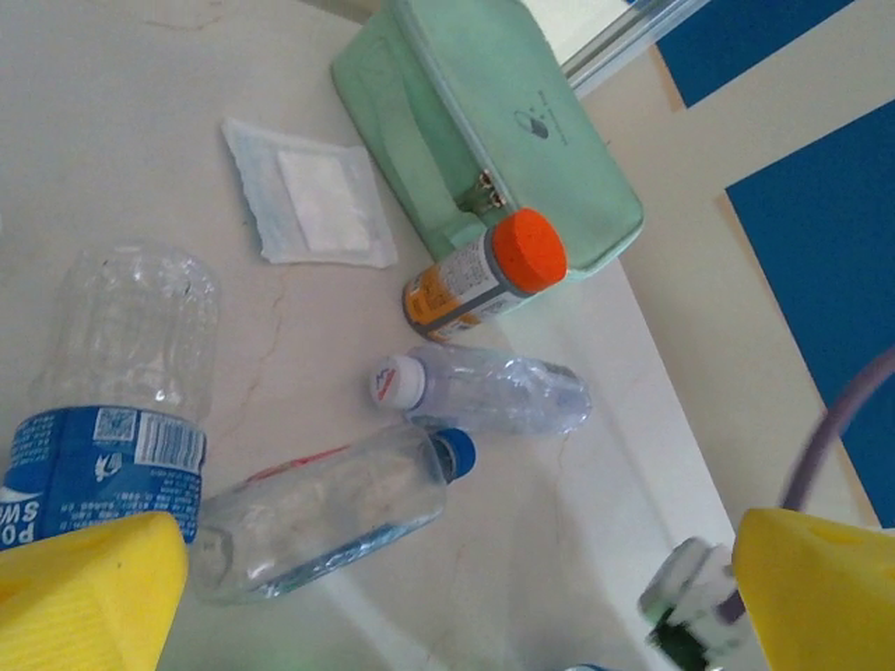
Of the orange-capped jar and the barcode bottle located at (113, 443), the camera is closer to the barcode bottle.
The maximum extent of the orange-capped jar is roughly 118 mm.
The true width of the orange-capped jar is 49 mm.
